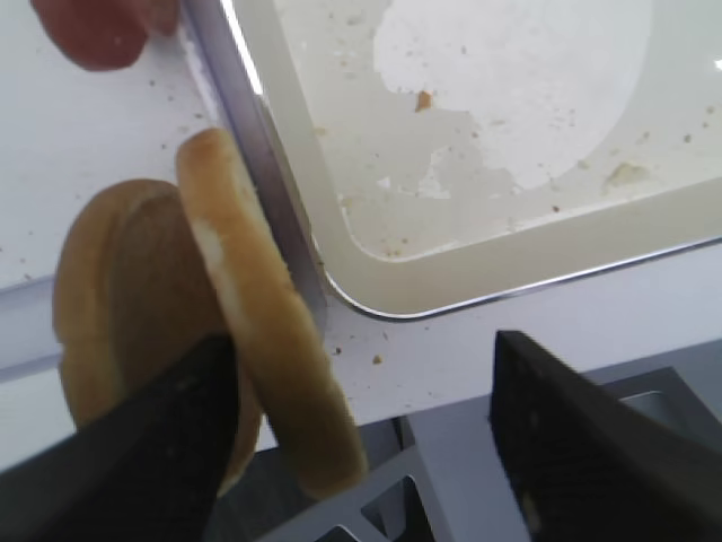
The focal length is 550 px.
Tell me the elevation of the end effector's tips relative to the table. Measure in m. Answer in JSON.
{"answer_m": 0.083}
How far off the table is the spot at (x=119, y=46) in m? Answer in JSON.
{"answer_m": 0.039}
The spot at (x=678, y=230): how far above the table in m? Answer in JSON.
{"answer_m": 0.019}
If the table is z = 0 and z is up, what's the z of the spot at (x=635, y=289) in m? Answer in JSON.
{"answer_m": 0.000}
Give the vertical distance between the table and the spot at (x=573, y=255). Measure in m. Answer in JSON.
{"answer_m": 0.019}
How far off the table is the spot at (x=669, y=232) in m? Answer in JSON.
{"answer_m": 0.020}
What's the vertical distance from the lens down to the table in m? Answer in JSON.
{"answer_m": 0.183}
